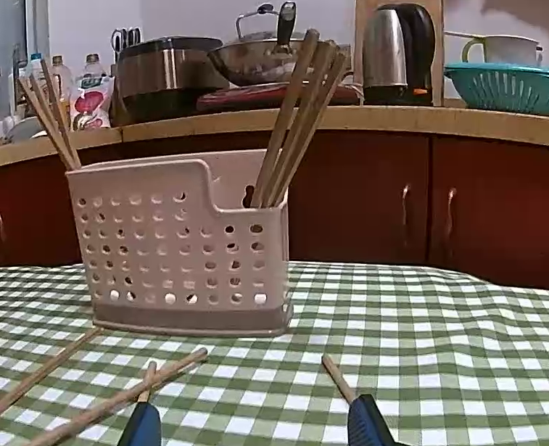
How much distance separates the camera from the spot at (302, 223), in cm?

It's about 80.3 cm away.

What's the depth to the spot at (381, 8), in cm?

It's roughly 85.5 cm from the lens.

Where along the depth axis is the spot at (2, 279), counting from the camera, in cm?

About 53.9 cm.

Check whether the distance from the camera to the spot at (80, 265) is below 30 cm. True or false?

False.

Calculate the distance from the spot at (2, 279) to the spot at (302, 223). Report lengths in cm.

~50.9 cm

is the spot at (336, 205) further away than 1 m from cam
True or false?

False.

